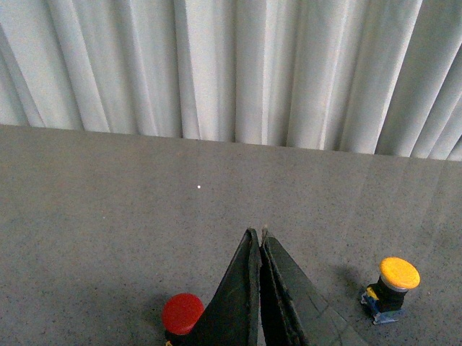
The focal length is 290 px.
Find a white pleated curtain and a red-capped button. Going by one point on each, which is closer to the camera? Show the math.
White pleated curtain: at (231, 72), depth: about 66.1 cm
Red-capped button: at (181, 313), depth: about 25.5 cm
Depths: 25.5 < 66.1
Answer: red-capped button
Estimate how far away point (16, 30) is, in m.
0.633
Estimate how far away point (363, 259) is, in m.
0.402
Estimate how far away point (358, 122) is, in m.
0.660
